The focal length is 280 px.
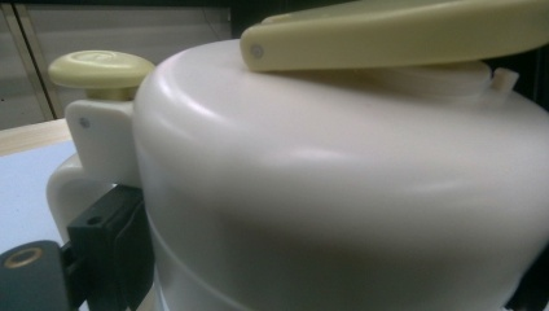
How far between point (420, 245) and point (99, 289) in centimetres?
6.7

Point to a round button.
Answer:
[100,69]

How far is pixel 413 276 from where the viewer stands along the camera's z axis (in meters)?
0.046

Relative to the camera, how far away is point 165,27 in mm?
1263

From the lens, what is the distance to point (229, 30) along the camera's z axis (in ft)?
4.760

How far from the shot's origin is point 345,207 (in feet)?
0.143

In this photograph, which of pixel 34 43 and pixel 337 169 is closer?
pixel 337 169

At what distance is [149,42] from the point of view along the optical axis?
1257 millimetres

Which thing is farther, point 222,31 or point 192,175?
point 222,31

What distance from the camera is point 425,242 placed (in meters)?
0.043

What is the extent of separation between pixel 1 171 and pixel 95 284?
0.667ft

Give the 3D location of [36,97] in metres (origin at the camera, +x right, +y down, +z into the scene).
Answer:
(-0.939, -0.229, 1.099)

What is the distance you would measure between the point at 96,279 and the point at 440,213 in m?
0.070

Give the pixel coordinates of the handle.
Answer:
(91, 161)

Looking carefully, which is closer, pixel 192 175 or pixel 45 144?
pixel 192 175

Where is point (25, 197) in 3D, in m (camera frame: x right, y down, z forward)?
(-0.159, 0.027, 0.177)

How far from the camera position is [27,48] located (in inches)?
39.94

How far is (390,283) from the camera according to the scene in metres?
0.047

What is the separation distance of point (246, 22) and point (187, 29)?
290 millimetres
